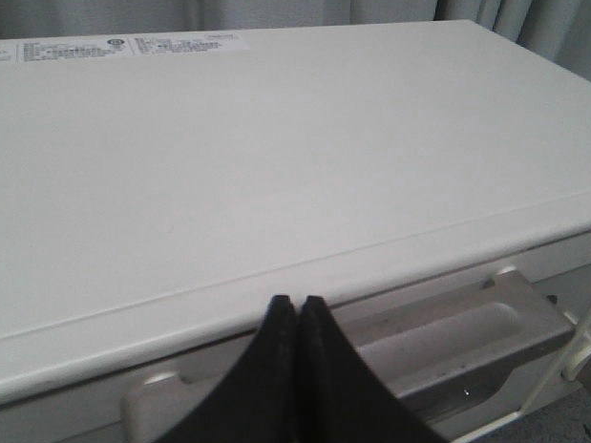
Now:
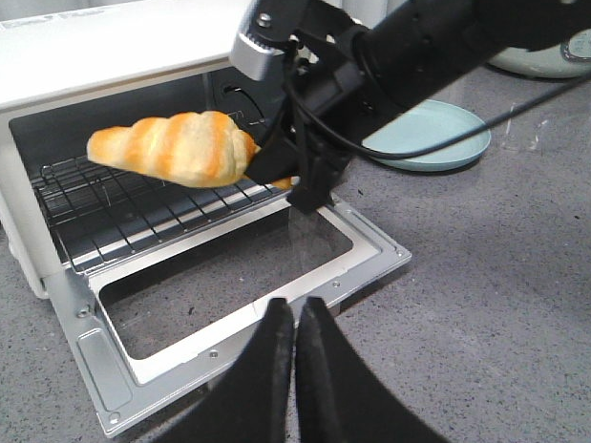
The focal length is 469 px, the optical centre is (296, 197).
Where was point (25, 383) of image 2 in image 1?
out of view
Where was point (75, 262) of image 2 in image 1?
out of view
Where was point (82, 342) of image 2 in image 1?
out of view
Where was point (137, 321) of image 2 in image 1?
out of view
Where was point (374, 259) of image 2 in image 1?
out of view
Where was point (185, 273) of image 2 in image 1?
out of view
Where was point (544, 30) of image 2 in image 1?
moved
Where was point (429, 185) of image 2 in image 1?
out of view
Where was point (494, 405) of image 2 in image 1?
out of view
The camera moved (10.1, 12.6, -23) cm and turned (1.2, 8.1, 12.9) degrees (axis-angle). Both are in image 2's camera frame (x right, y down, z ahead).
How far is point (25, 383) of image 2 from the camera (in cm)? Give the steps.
In image 1: out of view, so can't triangulate
Depth ≈ 36.5 cm
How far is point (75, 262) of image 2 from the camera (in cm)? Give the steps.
In image 1: out of view, so can't triangulate
Depth ≈ 41.1 cm
